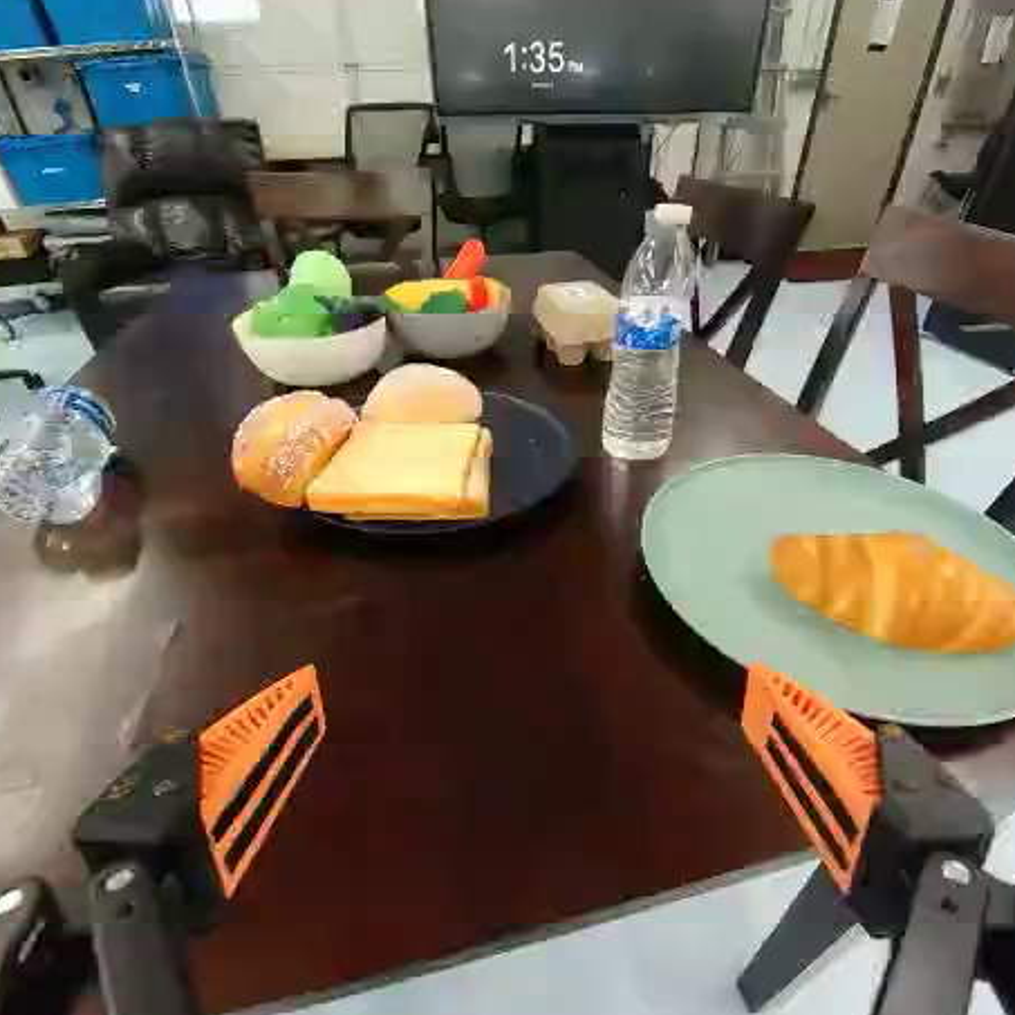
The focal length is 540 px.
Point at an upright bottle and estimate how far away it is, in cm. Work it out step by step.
Pixel: (644, 361)
Opposite edges: (615, 326), (681, 336)
Span in pixels = sqrt((681 - 615)^2 + (336 - 326)^2) = 67 px
True span ≈ 5.2 cm
Depth = focal length * true span / span in pixels = 540 * 5.2 / 67 = 41.9 cm
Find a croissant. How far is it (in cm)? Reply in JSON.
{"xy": [901, 592], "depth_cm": 29.8}
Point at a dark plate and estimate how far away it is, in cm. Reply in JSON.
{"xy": [547, 460], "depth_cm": 46.5}
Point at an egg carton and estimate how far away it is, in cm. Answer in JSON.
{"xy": [574, 321], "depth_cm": 61.7}
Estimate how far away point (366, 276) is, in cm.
94.3
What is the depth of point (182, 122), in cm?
217.3
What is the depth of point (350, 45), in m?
2.719
